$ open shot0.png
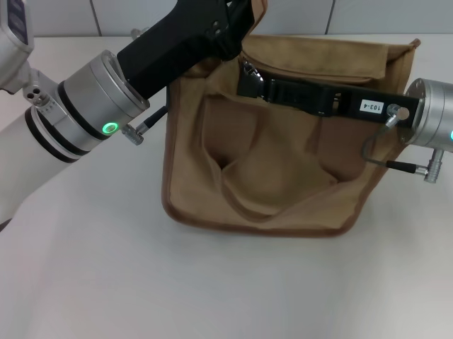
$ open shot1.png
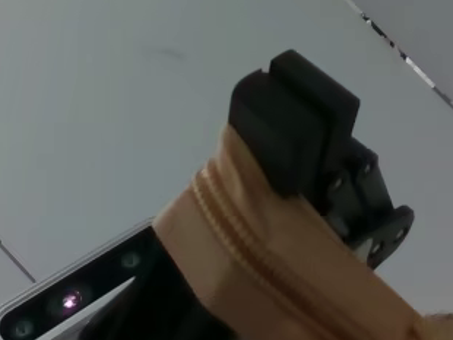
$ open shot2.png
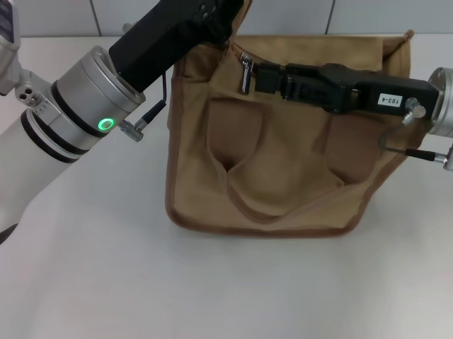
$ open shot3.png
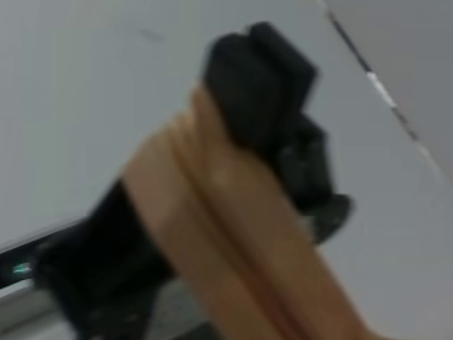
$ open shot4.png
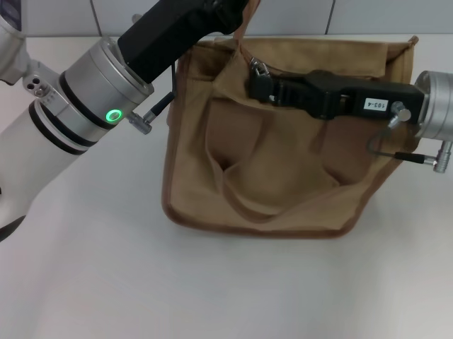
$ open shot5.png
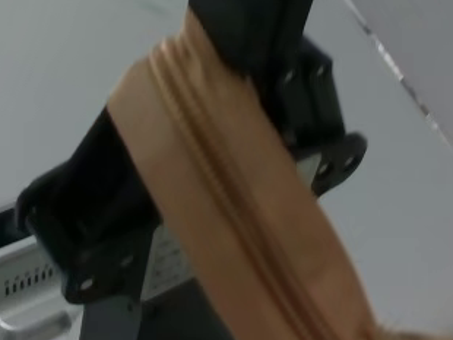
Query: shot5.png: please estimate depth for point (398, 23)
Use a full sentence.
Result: The z-distance from the camera to point (398, 23) is 816 mm.
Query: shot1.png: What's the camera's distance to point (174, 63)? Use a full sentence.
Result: The range from the camera to point (174, 63) is 823 mm.
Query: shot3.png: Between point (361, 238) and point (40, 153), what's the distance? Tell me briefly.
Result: Straight-line distance, point (361, 238) to point (40, 153): 317 mm.
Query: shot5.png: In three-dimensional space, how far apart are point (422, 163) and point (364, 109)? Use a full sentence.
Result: The actual distance between point (422, 163) and point (364, 109) is close to 78 mm.
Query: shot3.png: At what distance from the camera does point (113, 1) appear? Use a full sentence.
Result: In camera coordinates, point (113, 1) has a depth of 823 mm.
